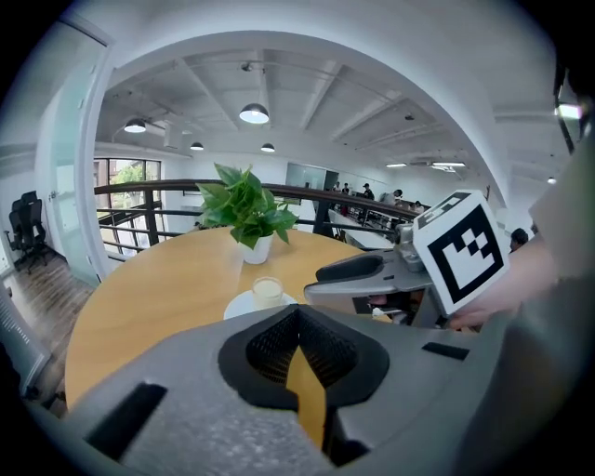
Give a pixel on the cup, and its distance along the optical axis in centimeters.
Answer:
[266, 290], 22.0 centimeters

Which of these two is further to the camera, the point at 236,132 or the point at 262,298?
the point at 236,132

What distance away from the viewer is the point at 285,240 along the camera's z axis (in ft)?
1.491

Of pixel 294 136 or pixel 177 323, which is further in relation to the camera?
pixel 294 136

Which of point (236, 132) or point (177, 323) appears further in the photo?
point (236, 132)

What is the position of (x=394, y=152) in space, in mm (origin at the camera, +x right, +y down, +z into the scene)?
(4141, -3603, 4740)

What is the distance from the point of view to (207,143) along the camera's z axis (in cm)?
456.3

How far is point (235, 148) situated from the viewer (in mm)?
4945

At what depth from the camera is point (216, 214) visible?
0.919ft

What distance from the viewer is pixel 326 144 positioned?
539.7cm

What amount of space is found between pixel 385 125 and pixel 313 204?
11.796ft

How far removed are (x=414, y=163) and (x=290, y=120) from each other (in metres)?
5.440

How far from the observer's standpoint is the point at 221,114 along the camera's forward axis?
3.366m

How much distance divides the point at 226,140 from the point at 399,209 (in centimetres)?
637.3

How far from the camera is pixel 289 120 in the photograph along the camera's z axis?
4.294 metres

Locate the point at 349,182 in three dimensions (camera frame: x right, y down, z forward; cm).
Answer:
(250.0, -260.3, 630.6)

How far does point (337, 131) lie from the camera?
4555mm

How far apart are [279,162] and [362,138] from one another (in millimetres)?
3510
